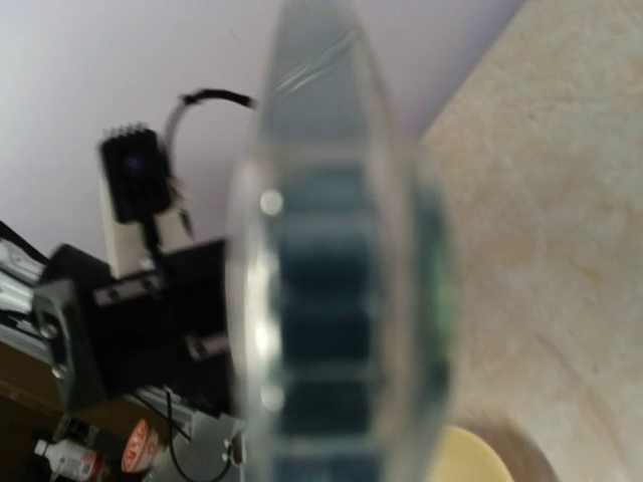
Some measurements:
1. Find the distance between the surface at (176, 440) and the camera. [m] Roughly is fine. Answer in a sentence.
The surface at (176, 440) is at a depth of 0.94 metres.
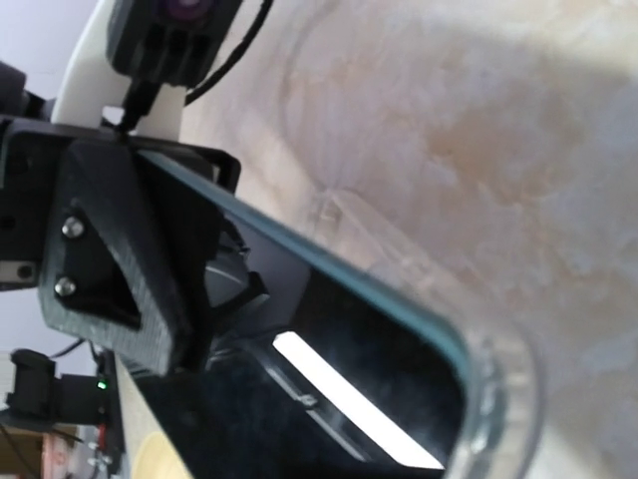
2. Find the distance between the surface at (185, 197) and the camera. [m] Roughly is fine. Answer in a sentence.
The surface at (185, 197) is at a depth of 0.13 metres.
